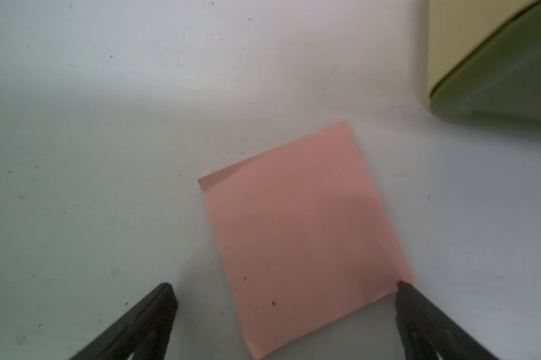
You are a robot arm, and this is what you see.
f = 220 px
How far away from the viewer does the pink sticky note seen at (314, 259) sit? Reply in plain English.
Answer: In this image, the depth of the pink sticky note seen at (314, 259) is roughly 9.9 cm.
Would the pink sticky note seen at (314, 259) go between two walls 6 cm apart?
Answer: No.
